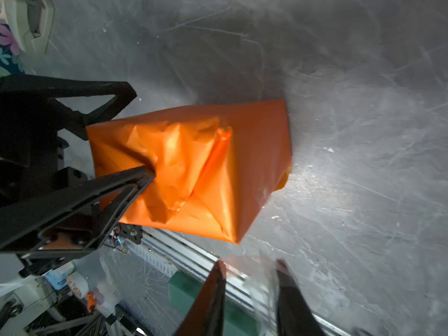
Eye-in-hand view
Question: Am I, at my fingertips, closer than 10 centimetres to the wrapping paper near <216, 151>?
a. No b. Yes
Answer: b. Yes

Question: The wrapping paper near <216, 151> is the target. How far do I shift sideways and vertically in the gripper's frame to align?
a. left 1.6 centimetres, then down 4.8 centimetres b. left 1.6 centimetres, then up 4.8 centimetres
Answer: b. left 1.6 centimetres, then up 4.8 centimetres

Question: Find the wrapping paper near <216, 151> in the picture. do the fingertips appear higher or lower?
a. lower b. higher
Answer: a. lower

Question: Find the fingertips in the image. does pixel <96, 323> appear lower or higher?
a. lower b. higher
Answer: a. lower

